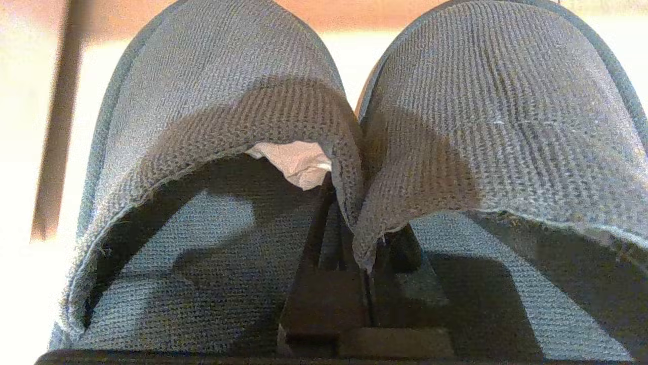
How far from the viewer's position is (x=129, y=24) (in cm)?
21.4
